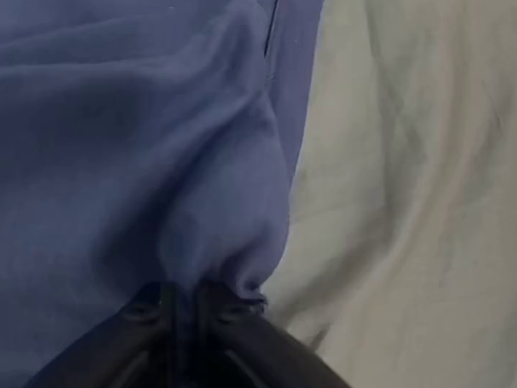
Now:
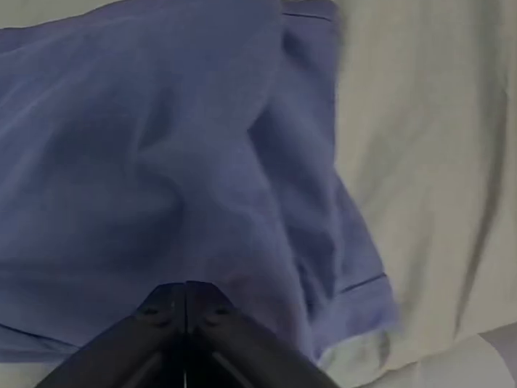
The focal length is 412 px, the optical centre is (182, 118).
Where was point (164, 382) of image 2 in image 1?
on the gripper
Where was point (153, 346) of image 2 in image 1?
on the gripper
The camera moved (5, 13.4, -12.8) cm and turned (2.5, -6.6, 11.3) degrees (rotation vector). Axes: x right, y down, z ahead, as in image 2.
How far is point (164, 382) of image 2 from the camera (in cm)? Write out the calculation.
In image 1: it moves with the camera, so can't triangulate
Depth by eye: about 7.5 cm
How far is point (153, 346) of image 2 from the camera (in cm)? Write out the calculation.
In image 1: it moves with the camera, so can't triangulate
Depth by eye: about 7.5 cm
